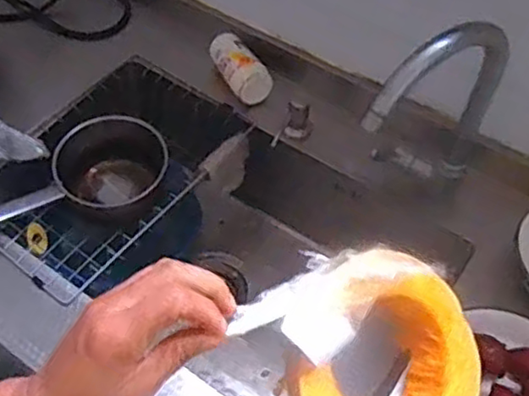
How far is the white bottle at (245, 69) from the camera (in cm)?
98.5
